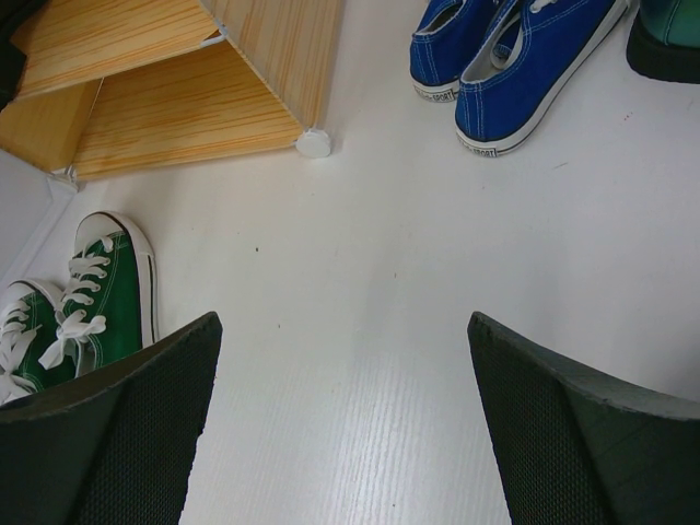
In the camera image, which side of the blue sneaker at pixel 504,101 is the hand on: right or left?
Left.

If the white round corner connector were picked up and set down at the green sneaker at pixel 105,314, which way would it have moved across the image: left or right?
Left.

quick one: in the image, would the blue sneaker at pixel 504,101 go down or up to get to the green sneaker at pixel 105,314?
Down.

